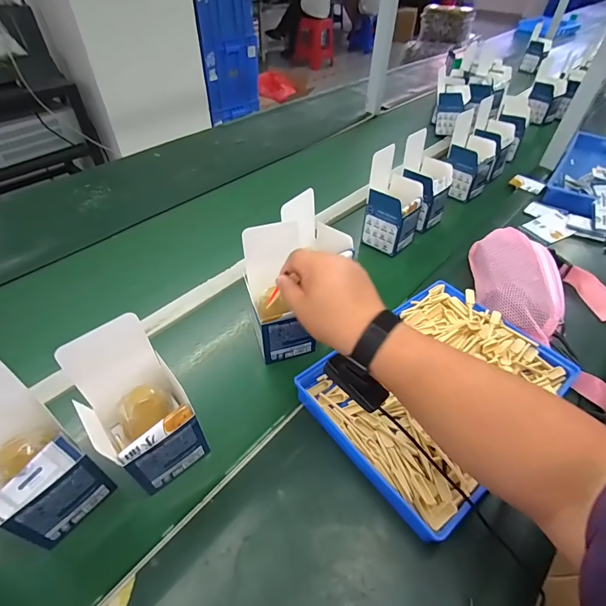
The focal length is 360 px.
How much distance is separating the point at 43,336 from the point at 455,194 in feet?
3.071

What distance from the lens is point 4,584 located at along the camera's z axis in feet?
1.220

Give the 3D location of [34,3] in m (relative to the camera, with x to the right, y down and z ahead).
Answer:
(-1.212, -1.356, 1.640)

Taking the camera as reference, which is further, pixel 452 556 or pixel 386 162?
pixel 386 162

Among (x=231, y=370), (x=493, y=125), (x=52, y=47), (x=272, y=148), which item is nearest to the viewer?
(x=231, y=370)

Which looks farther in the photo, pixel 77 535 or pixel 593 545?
pixel 77 535

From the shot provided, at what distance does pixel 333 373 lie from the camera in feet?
1.272

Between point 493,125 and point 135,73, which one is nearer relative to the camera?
point 493,125

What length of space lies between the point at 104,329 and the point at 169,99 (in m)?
2.219

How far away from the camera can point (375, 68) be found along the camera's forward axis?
3.830 feet

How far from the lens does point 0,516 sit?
328 mm

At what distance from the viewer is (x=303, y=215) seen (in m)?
0.544

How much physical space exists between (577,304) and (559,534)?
0.460 m

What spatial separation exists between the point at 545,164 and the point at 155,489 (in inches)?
45.68

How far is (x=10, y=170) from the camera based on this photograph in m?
1.748

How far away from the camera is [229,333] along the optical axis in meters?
0.591

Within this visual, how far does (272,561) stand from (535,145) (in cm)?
157.5

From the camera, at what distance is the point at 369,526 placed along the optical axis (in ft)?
1.299

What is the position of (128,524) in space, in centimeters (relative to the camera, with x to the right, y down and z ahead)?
(-19.2, 24.4, 40.0)

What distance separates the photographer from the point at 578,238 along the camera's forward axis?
0.770 m

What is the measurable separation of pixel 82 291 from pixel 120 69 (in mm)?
1712

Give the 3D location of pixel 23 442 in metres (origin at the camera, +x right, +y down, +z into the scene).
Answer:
(-0.280, 0.139, 0.363)

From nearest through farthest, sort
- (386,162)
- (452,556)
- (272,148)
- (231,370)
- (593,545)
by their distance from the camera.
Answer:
(593,545) < (452,556) < (231,370) < (386,162) < (272,148)
